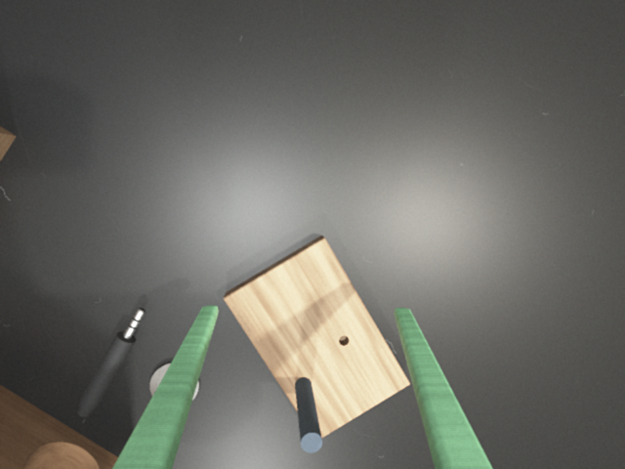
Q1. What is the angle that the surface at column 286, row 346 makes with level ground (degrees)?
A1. 0 degrees.

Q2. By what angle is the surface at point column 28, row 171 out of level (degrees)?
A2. 0 degrees.

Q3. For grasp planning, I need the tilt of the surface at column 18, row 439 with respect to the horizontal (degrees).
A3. 90 degrees.

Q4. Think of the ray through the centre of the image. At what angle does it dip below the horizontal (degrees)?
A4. 81 degrees.

